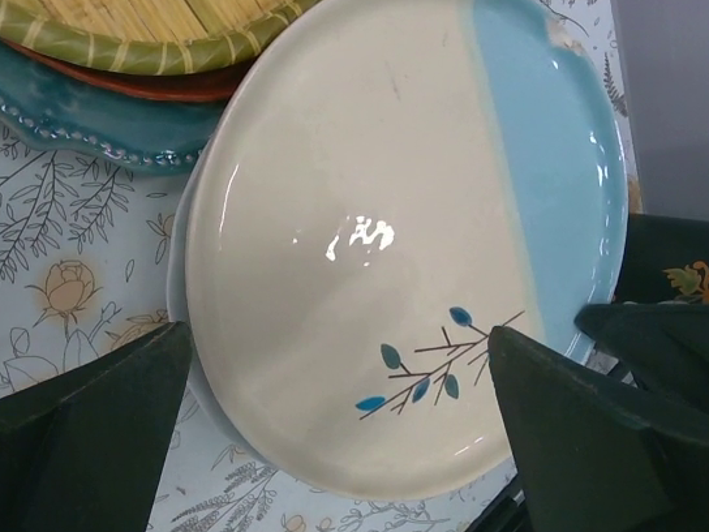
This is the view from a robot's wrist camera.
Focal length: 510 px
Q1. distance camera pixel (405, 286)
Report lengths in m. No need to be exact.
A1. approx. 0.21 meters

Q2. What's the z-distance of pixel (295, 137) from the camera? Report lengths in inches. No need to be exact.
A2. approx. 7 inches

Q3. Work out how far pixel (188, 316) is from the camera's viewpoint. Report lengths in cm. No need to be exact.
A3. approx. 16 centimeters

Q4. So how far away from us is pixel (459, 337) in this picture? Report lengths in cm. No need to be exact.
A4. approx. 22 centimeters

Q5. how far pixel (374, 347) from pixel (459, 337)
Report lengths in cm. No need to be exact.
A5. approx. 4 centimeters

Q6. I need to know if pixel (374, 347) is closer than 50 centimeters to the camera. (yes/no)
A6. yes

